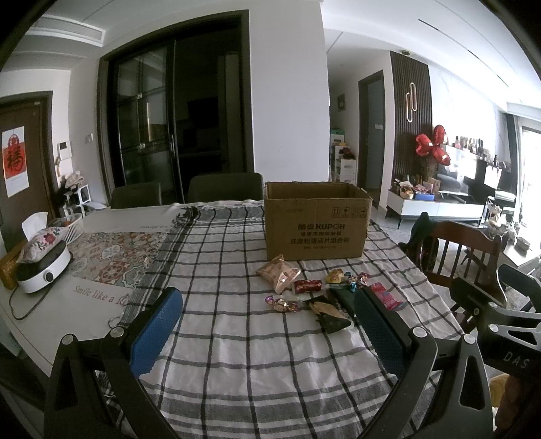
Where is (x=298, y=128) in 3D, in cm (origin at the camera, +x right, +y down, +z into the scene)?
(22.8, -76.9, 143.7)

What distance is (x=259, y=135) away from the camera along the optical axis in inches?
57.57

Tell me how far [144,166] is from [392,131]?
2.876m

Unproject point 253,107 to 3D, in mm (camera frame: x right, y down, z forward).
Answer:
(-110, -916, 1365)

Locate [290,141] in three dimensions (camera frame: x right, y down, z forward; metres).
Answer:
(0.172, -0.674, 1.480)

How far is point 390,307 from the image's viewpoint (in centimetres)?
29.8

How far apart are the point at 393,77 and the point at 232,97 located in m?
2.033

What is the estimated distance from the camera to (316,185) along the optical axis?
20.92 inches

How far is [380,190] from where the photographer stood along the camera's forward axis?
267.7 centimetres

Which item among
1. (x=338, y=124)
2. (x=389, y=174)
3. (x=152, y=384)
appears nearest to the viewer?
(x=152, y=384)

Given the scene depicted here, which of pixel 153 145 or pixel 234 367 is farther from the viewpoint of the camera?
pixel 153 145

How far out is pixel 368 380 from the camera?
0.200 m

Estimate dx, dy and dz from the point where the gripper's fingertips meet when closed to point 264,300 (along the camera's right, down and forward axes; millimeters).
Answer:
(-5, 87, 214)

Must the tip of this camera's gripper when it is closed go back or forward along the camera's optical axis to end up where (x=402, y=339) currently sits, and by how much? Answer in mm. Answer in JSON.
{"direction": "back", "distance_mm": 71}

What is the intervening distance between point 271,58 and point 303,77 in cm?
29.7

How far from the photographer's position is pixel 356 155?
3.365 m

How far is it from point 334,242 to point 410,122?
2.593 metres

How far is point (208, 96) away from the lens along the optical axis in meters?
1.482

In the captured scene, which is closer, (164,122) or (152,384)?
(152,384)

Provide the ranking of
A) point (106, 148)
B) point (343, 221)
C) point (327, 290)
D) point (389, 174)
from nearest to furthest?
point (327, 290) < point (343, 221) < point (106, 148) < point (389, 174)

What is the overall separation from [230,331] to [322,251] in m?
0.266

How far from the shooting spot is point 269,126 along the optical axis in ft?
4.697

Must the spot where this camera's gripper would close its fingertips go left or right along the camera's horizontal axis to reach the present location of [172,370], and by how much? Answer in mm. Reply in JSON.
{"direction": "left", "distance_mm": 136}

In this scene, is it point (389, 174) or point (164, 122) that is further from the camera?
point (389, 174)

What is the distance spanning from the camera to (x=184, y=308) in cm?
34.1

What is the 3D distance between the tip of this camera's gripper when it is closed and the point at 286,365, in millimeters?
189

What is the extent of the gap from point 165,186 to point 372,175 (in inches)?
117.25
